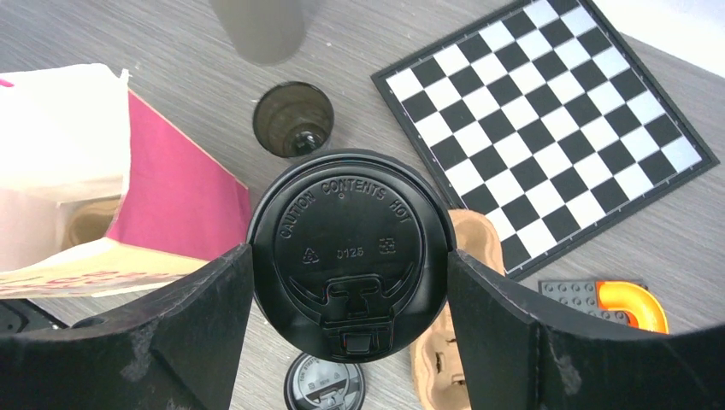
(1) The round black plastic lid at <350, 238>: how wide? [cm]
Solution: 7.7 cm
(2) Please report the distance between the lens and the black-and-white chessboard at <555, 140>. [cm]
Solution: 46.2 cm
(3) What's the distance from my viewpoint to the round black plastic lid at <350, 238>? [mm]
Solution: 142 mm
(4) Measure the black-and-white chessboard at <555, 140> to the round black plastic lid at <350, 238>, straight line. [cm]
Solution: 41.8 cm
